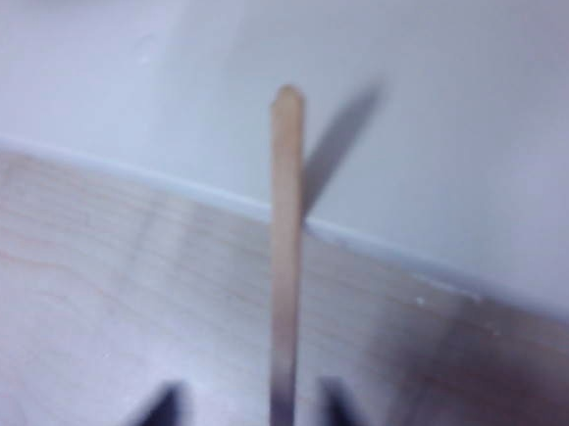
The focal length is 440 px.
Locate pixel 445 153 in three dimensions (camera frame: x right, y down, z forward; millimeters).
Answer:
(27, -10, 73)

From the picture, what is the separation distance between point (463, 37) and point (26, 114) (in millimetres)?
128

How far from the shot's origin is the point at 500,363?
11.3cm

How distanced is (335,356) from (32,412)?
0.139 m

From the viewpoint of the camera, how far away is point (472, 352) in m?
0.117

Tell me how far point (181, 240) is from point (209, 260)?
16 millimetres

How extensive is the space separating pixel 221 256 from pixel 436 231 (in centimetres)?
10.3

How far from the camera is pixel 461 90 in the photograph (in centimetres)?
7.4

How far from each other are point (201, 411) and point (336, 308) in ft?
0.209

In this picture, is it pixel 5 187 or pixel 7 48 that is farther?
pixel 5 187

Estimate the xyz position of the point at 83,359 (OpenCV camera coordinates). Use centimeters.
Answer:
(-8.1, 5.9, 18.4)

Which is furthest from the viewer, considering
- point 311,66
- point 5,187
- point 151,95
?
point 5,187

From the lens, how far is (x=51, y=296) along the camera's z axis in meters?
0.202

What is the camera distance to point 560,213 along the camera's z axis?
64 millimetres

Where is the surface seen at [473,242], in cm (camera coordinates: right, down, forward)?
(3.0, 0.5, 6.9)

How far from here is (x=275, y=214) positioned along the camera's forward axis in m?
0.080

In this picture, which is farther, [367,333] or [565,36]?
[367,333]

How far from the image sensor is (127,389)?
0.170m

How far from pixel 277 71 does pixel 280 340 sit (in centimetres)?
5.6

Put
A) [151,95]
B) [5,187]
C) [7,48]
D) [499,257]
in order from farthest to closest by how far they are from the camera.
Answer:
[5,187] > [7,48] > [151,95] > [499,257]

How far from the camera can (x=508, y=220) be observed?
0.221 feet

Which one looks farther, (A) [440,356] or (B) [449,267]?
(A) [440,356]

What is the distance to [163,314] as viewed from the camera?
6.68 inches
